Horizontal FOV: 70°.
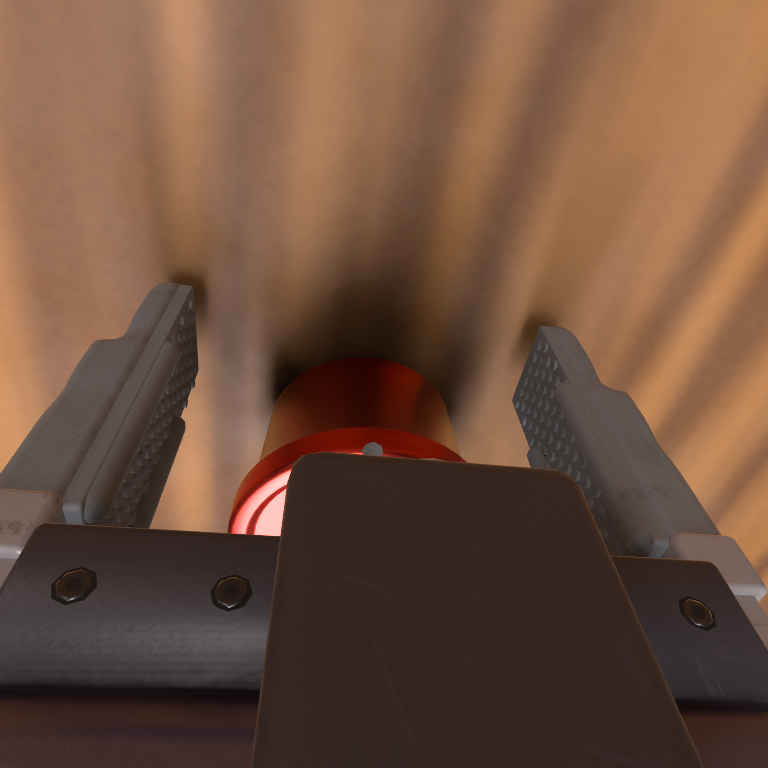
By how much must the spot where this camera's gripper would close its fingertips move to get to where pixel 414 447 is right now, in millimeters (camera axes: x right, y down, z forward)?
(12, 26, -23)

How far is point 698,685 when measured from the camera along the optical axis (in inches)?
2.56

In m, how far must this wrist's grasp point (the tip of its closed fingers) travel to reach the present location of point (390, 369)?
0.015

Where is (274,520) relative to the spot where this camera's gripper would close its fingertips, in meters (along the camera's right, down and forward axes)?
(-0.025, 0.047, -0.011)

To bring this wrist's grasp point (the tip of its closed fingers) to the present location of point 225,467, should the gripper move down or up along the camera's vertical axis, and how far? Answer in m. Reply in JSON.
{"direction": "down", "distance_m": 0.041}

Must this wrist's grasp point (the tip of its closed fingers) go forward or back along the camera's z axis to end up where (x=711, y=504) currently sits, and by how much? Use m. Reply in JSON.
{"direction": "forward", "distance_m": 0.071}

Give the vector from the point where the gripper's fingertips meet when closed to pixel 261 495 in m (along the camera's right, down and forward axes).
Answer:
(-0.026, 0.039, -0.020)

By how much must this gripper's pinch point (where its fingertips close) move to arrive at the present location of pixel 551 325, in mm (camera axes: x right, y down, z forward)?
(57, -8, 13)

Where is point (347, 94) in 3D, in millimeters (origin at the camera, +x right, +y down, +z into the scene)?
(-9, -69, 129)

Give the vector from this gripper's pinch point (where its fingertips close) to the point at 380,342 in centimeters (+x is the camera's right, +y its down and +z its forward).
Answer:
(0.4, -0.3, 1.4)

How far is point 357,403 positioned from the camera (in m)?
0.153

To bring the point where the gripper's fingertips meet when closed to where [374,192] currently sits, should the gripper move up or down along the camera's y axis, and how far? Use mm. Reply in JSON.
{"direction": "up", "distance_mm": 40}

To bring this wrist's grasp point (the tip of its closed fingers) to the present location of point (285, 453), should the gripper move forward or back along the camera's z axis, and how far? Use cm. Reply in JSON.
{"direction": "back", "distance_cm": 2.1}

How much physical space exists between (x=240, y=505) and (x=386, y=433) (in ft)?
0.138

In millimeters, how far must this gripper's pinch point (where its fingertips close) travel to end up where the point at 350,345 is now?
15

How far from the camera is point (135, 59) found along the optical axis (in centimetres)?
12.3

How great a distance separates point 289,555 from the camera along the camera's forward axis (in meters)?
0.046

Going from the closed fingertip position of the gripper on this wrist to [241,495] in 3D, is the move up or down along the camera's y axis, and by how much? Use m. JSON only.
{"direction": "down", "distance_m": 0.039}
